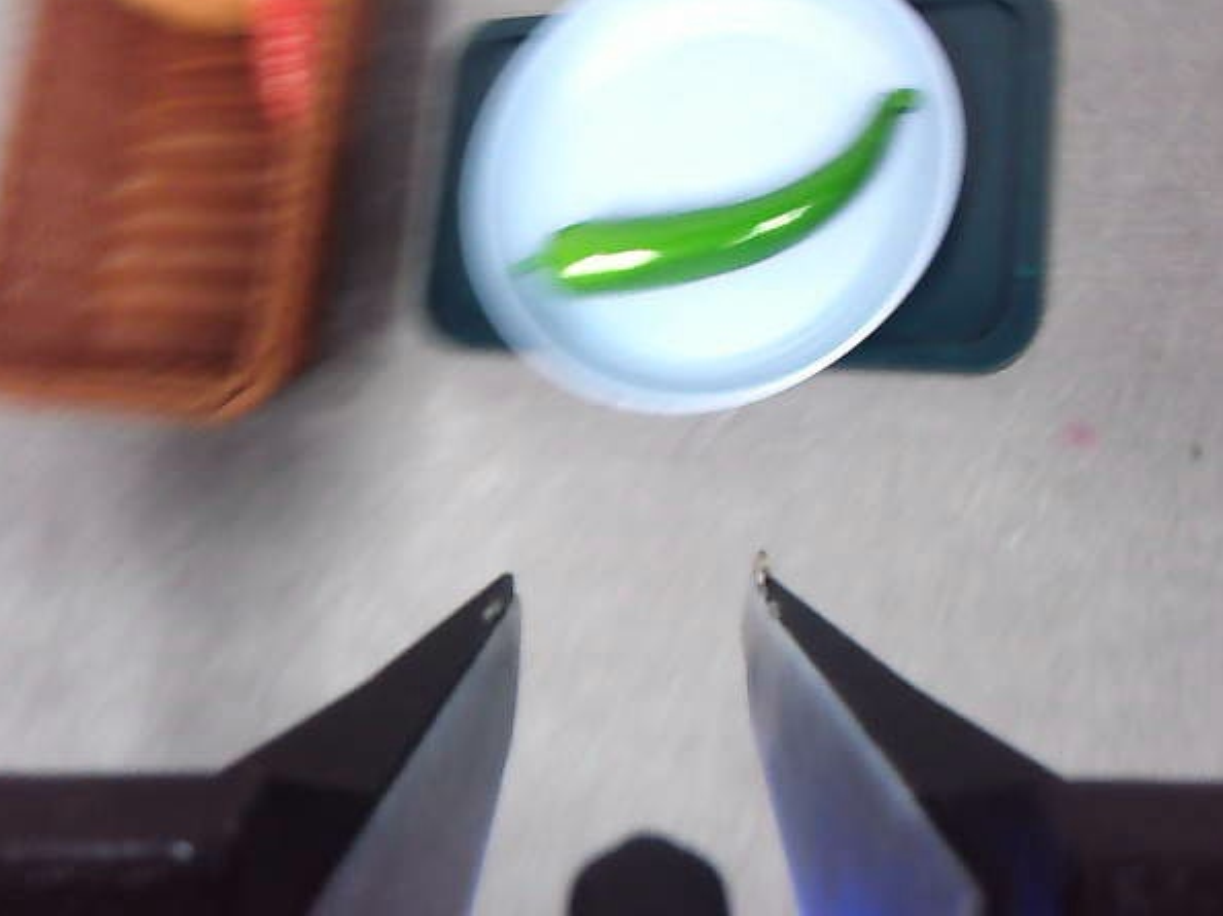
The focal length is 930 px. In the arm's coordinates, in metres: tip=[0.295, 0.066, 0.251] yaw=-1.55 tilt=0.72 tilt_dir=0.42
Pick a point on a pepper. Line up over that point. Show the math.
Pepper: at (643, 252)
Where the gripper would land: (825, 655)
Error right in the image ≈ -0.060 m
Error up in the image ≈ 0.154 m
Image right, in the arm's axes = (cos(yaw), sin(yaw)) = (cos(-1.55), sin(-1.55)) = (0.021, -1.000)
Image up, in the arm's axes = (-sin(yaw), cos(yaw)) = (1.000, 0.021)
Move = error right · image right + error up · image up = -0.060 · (0.021, -1.000) + 0.154 · (1.000, 0.021) = (0.153, 0.063) m
New position = tip + move = (0.295, 0.066) + (0.153, 0.063) = (0.448, 0.129) m
Distance to move = √(0.153² + 0.063²) = 0.165 m
Lined up before the move (within 0.02 m)? 0.165 ≥ 0.02, so no
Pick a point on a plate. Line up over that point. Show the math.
Plate: at (707, 73)
Where the gripper would land: (825, 655)
Error right in the image ≈ -0.038 m
Error up in the image ≈ 0.247 m
Image right, in the arm's axes = (cos(yaw), sin(yaw)) = (cos(-1.55), sin(-1.55)) = (0.021, -1.000)
Image up, in the arm's axes = (-sin(yaw), cos(yaw)) = (1.000, 0.021)
Move = error right · image right + error up · image up = -0.038 · (0.021, -1.000) + 0.247 · (1.000, 0.021) = (0.246, 0.043) m
New position = tip + move = (0.295, 0.066) + (0.246, 0.043) = (0.541, 0.109) m
Distance to move = √(0.246² + 0.043²) = 0.250 m
Lined up before the move (within 0.02 m)? 0.250 ≥ 0.02, so no
